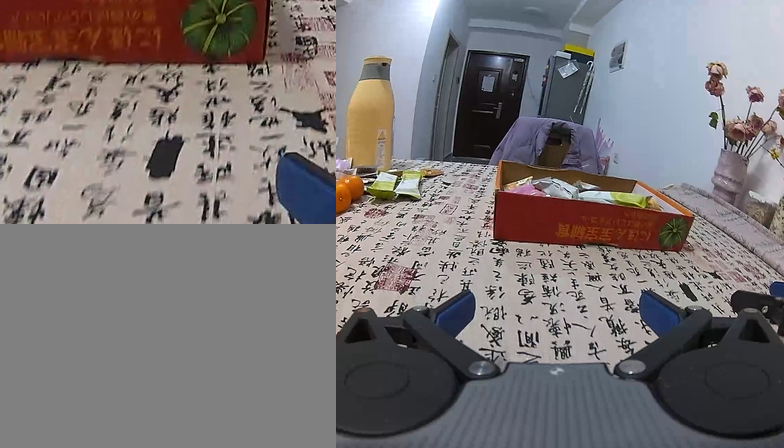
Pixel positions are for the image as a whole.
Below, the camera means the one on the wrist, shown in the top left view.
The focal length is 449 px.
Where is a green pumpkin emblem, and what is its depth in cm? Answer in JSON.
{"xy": [217, 24], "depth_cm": 33.9}
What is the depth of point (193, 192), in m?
0.23
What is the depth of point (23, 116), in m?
0.31
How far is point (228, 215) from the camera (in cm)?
21.2
